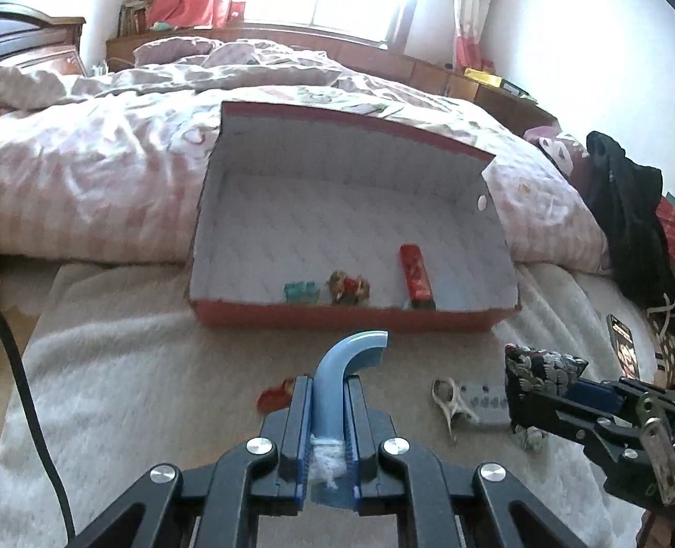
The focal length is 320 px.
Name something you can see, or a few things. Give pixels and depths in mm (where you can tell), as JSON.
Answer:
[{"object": "open red cardboard box", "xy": [349, 315], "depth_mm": 223}, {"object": "red bar", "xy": [416, 276], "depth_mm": 277}, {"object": "cream clip", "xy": [448, 400], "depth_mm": 214}, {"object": "pink quilt", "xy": [59, 173]}, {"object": "phone", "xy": [624, 345]}, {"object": "teal trinket", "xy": [301, 291], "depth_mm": 256}]

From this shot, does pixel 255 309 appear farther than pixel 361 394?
Yes

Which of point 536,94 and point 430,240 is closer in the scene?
point 430,240

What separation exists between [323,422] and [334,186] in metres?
0.274

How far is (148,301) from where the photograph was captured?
0.238 metres

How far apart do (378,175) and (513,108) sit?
7.781ft

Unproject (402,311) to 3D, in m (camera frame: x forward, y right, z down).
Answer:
(0.227, 0.048, 0.027)

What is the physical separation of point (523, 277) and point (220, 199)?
379 millimetres

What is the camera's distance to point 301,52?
1.006 meters

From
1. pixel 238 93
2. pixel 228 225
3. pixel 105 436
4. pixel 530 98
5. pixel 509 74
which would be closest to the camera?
pixel 105 436

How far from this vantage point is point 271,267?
0.268m

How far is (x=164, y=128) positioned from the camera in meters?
0.312

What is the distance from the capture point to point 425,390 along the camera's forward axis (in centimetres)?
22.7

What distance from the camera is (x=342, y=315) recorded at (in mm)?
225

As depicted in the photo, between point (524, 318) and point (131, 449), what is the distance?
391mm

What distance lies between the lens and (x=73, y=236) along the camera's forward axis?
220 mm

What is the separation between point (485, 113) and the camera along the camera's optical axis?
131.3 centimetres

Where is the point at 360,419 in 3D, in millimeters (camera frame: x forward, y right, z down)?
(89, 7, 44)
